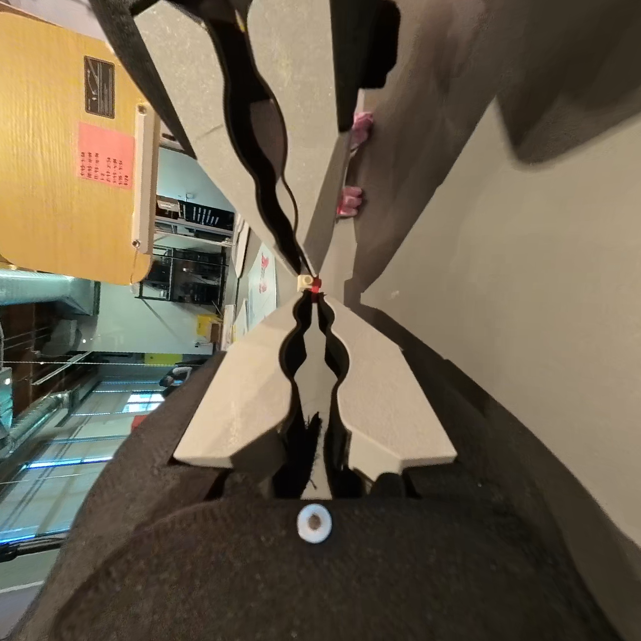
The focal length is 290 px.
Is the surface at [87, 268] further back in the scene than the surface at [351, 412]?
Yes.
Is the surface at [80, 186] further back in the scene than the surface at [281, 420]?
Yes.
Is the surface at [475, 37] further back in the scene than the surface at [370, 422]?
Yes.
